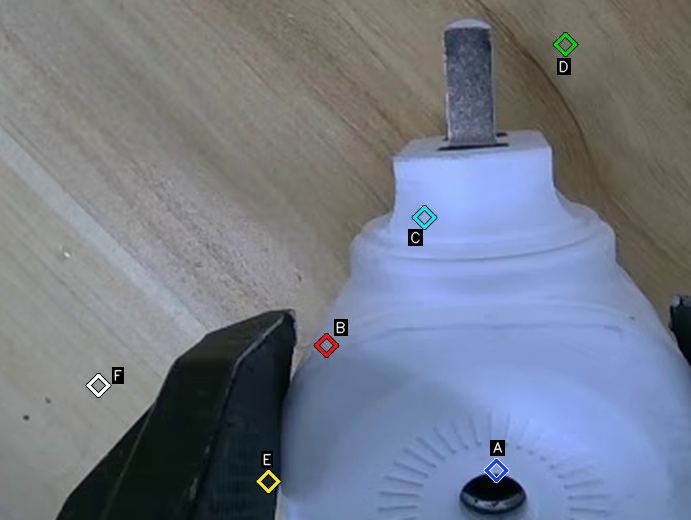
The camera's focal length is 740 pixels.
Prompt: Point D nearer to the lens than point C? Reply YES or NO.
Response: NO

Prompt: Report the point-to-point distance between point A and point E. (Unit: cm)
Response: 2.7 cm

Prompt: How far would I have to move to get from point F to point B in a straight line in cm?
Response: 6.7 cm

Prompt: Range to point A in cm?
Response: 8.5 cm

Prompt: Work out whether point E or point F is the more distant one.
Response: point F

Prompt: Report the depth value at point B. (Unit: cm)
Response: 9.0 cm

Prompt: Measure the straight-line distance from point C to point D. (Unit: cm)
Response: 4.4 cm

